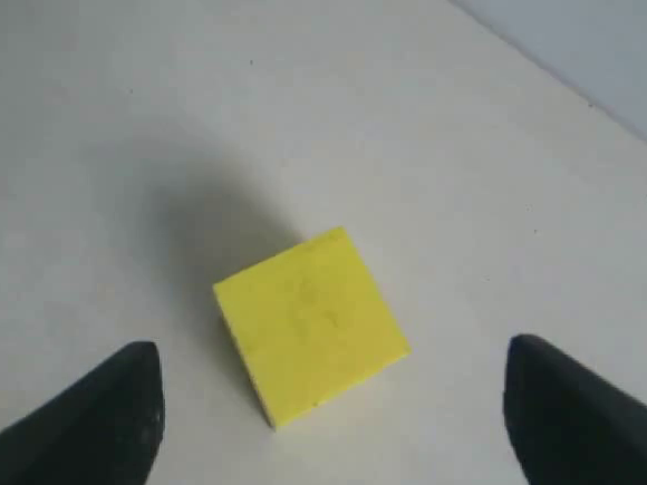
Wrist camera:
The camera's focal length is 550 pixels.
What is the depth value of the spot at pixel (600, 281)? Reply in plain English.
Measured from the camera, the spot at pixel (600, 281) is 297 millimetres away.
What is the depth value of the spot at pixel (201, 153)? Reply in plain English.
Measured from the camera, the spot at pixel (201, 153) is 301 millimetres away.
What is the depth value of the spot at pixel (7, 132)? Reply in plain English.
Measured from the camera, the spot at pixel (7, 132) is 296 millimetres away.
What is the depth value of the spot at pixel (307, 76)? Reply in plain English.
Measured from the camera, the spot at pixel (307, 76) is 323 millimetres away.
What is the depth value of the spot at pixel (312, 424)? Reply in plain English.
Measured from the camera, the spot at pixel (312, 424) is 262 millimetres away.
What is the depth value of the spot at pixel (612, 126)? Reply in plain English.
Measured from the camera, the spot at pixel (612, 126) is 329 millimetres away.
